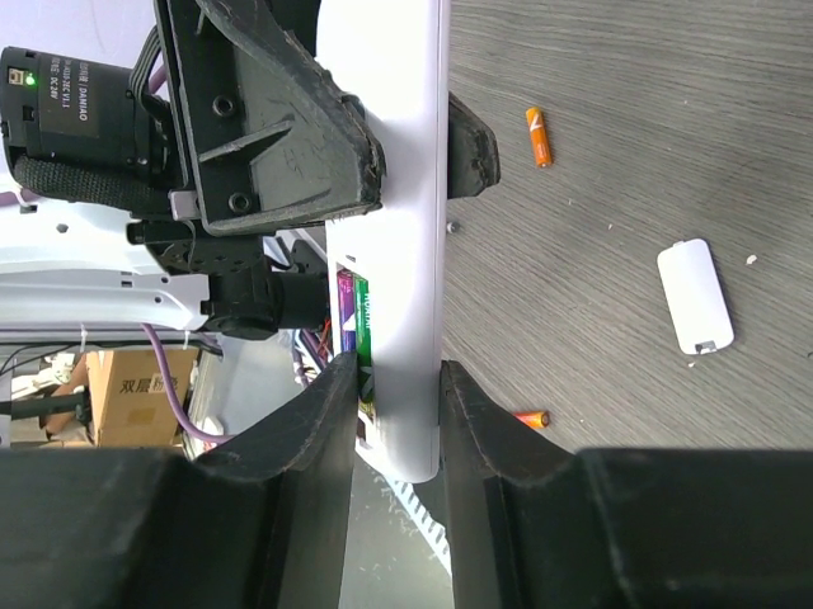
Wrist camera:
The off-center distance of the green battery at (362, 288) from the gripper centerline is 0.009 m to the left.
For the fingertips to be even with the orange battery at (535, 117), the arm must advance 0.237 m.
With respect to the gripper tips, the lateral displacement of the orange battery at (535, 117) is 0.089 m to the right.
Only counting the approach direction, the green battery at (362, 288) is forward of the fingertip plane by 0.005 m.
